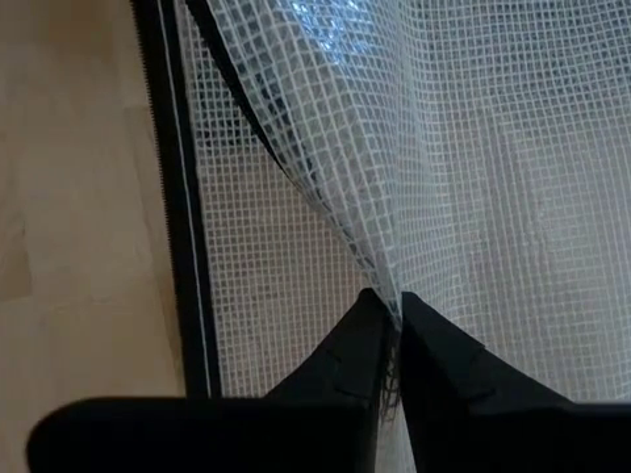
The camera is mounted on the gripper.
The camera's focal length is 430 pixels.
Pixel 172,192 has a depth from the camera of 18.3 centimetres.
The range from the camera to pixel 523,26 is 19.3 centimetres.
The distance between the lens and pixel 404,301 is 9.6 centimetres.
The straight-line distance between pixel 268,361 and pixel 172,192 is 8.2 centimetres.
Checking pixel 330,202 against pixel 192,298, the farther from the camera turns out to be pixel 192,298.
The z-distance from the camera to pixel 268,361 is 18.2 centimetres.
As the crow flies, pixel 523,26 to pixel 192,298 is 19.4 centimetres.
